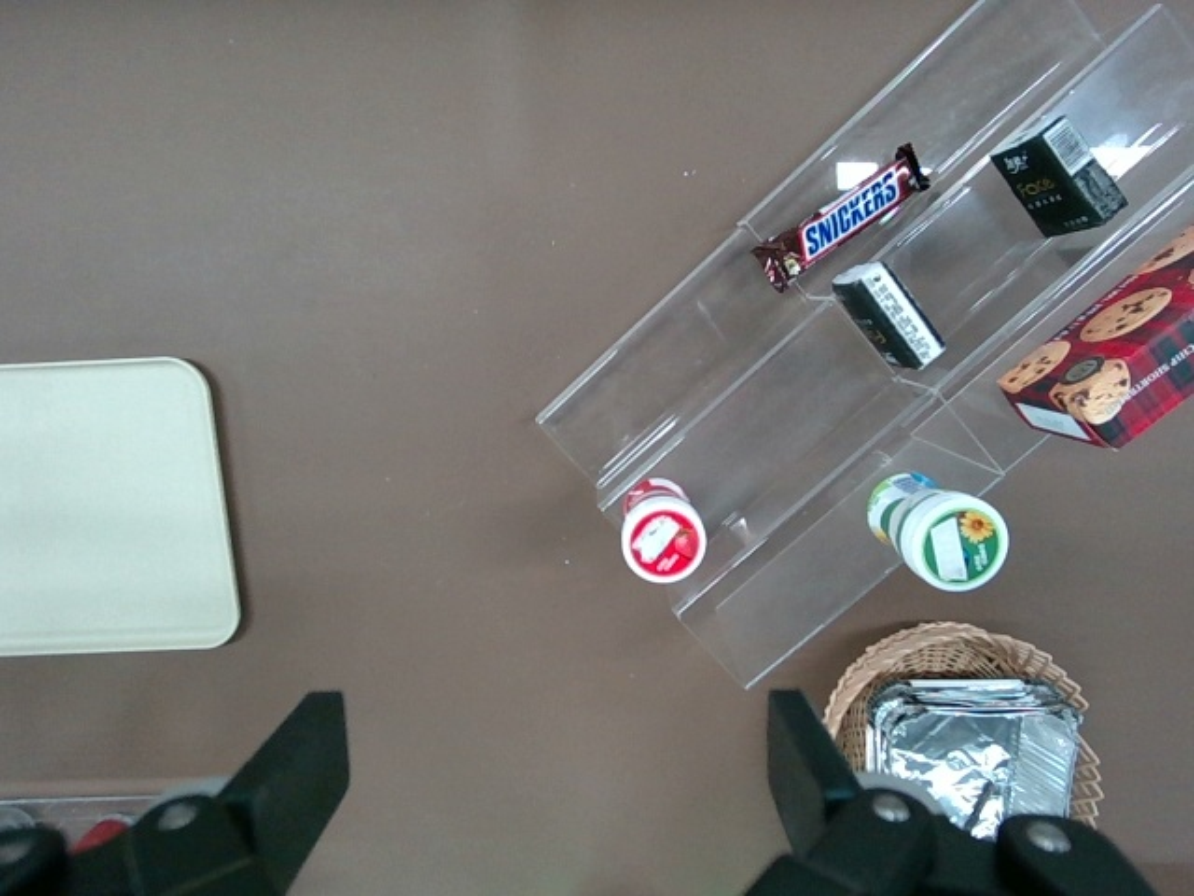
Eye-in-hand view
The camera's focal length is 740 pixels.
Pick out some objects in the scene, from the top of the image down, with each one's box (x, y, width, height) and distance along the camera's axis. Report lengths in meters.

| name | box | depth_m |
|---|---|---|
| chocolate bar | [752, 144, 177, 149] | 0.518 |
| chocolate bar | [832, 263, 112, 107] | 0.433 |
| white green lidded cup | [868, 472, 141, 120] | 0.377 |
| wicker basket | [825, 623, 278, 204] | 0.642 |

